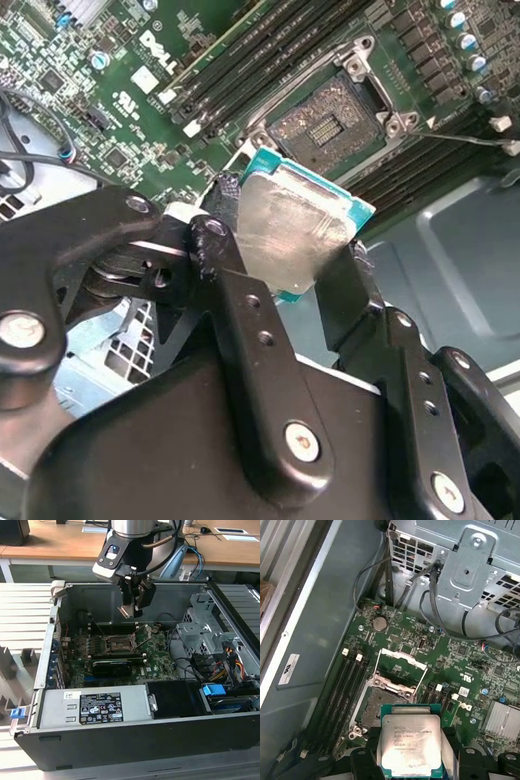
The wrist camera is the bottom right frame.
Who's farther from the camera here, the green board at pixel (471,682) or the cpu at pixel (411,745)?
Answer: The green board
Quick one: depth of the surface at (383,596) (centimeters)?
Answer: Roughly 33 centimeters
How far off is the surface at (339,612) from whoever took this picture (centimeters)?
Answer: Roughly 26 centimeters
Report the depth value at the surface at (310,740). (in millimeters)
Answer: Roughly 302 millimeters
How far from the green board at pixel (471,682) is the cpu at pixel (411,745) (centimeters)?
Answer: Roughly 18 centimeters
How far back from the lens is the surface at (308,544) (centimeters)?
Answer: Roughly 17 centimeters
